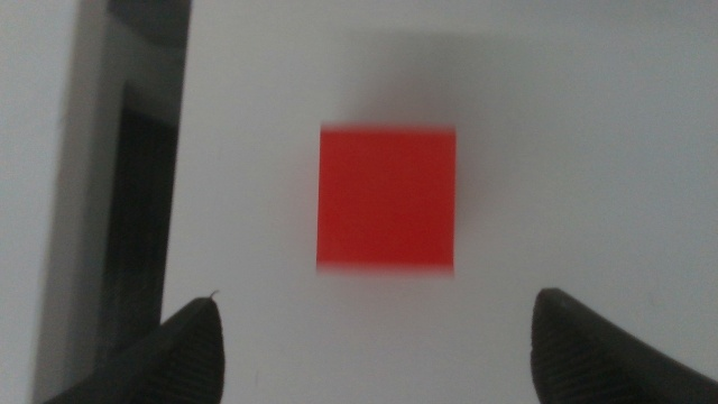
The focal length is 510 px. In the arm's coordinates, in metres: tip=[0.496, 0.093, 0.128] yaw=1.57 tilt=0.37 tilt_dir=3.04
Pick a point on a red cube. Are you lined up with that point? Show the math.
Red cube: at (387, 164)
Where the gripper would land: (360, 268)
Error right in the image ≈ 0.010 m
Error up in the image ≈ 0.045 m
Image right, in the arm's axes = (cos(yaw), sin(yaw)) = (cos(1.57), sin(1.57)) = (0.001, 1.000)
Image up, in the arm's axes = (-sin(yaw), cos(yaw)) = (-1.000, 0.001)
Move = error right * image right + error up * image up = 0.010 * (0.001, 1.000) + 0.045 * (-1.000, 0.001) = (-0.045, 0.010) m
Goal = tip + move = (0.496, 0.093) + (-0.045, 0.010) = (0.451, 0.103) m
Length of the move = sqrt((-0.045)^2 + 0.010^2) = 0.046 m
Lined up (within 0.02 m)? 0.046 >= 0.02, so no
